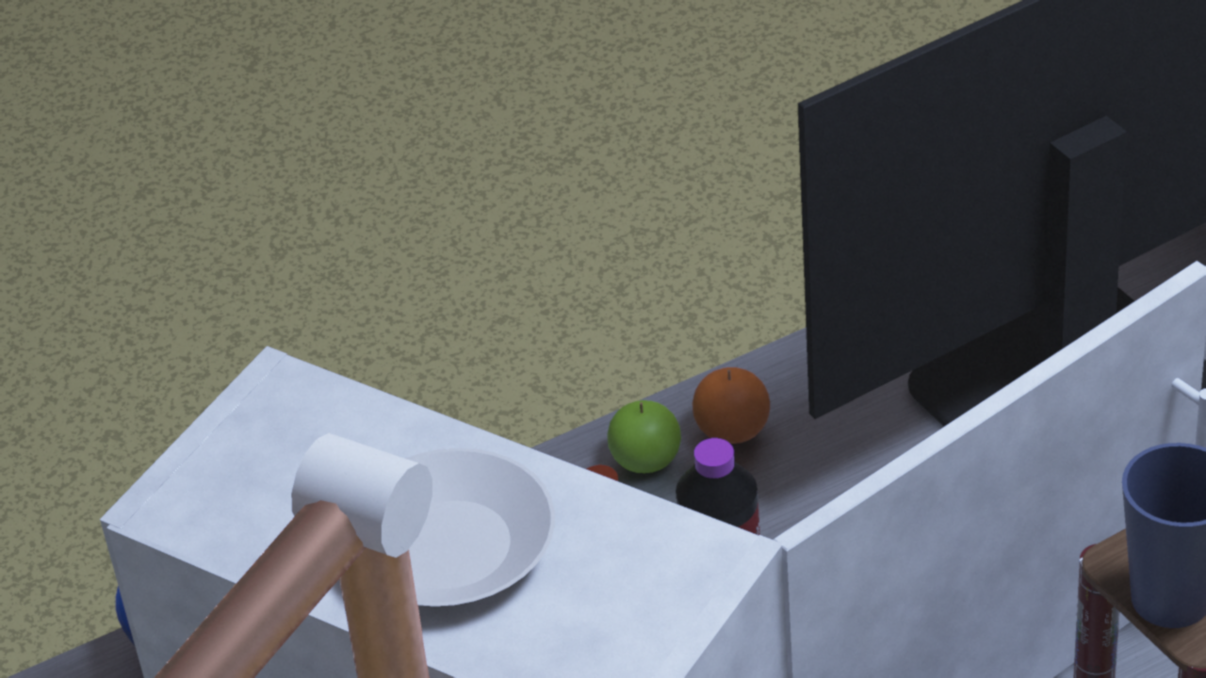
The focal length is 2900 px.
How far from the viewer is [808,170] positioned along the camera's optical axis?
2.10 meters

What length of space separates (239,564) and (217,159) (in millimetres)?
2408

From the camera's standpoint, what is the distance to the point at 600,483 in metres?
1.93

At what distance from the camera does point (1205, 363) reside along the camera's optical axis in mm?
2428

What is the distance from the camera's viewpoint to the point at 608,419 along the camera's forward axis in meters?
2.45

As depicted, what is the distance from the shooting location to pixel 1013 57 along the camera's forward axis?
215.4cm

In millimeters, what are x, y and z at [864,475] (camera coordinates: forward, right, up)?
(2376, 214, -112)

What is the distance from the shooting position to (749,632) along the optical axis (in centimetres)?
187.4

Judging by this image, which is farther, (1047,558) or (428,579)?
(1047,558)

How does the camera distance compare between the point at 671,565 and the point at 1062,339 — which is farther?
the point at 1062,339

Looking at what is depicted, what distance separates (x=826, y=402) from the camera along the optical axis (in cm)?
226.7

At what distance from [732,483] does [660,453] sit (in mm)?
153

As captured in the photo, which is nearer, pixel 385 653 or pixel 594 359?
pixel 385 653

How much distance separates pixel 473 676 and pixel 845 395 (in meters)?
0.56

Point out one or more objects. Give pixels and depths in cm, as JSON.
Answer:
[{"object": "cup", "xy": [1166, 533], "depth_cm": 180.2}]

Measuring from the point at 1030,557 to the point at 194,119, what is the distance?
2470 millimetres

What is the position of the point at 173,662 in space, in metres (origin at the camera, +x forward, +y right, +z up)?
(1.545, -0.229, -0.172)

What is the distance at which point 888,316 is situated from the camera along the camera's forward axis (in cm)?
224.9
